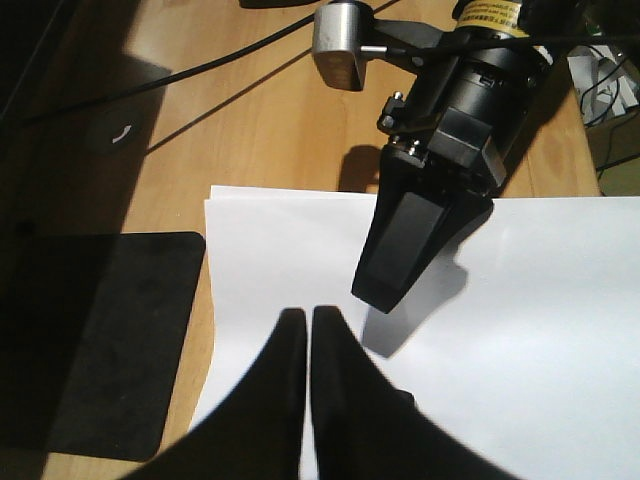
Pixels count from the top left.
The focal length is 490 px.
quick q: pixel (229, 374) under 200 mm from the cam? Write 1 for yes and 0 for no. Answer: 0
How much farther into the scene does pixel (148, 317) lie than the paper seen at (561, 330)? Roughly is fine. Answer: I'd say 72 mm.
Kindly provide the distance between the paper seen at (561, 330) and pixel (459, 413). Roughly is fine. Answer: Around 79 mm, point to point.
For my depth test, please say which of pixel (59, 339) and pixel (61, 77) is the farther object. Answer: Looks like pixel (61, 77).
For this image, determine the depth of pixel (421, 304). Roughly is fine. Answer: It's about 329 mm away.
